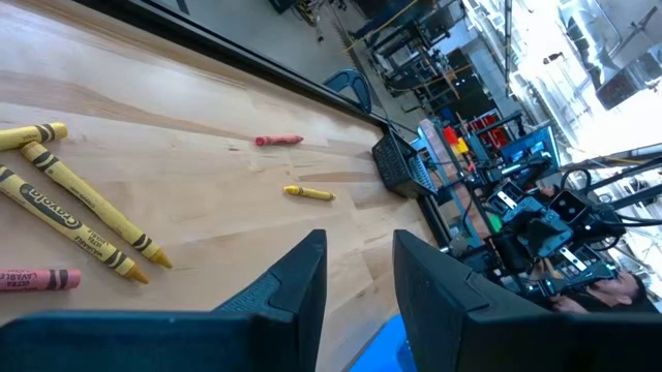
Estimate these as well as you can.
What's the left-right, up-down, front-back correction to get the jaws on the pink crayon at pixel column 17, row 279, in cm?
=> 14.0 to the left / 2.6 down / 1.8 forward
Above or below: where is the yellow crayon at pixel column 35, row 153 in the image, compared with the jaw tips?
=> above
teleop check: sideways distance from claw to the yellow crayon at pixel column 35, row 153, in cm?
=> 15.8 to the left
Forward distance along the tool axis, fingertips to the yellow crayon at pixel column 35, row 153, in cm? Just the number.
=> 6.3
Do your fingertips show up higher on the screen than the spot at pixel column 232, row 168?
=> no
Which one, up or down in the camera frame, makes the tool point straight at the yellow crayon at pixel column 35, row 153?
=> up
